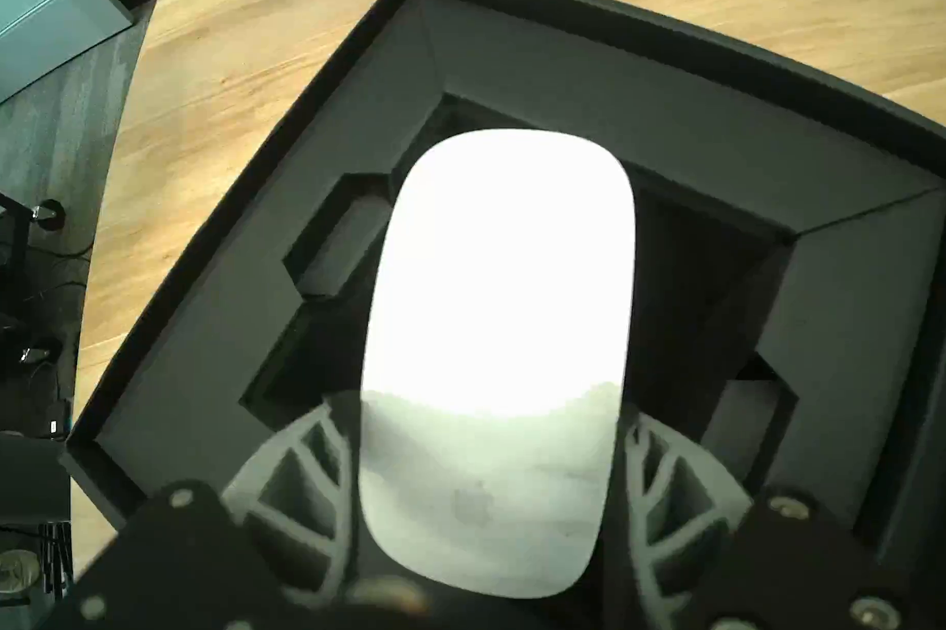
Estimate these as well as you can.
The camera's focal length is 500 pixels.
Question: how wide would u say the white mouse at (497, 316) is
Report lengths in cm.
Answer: roughly 5.7 centimeters

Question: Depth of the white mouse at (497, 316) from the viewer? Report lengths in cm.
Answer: It's 10.9 centimeters away.

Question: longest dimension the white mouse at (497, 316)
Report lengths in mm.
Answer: I'd guess 108 millimeters.

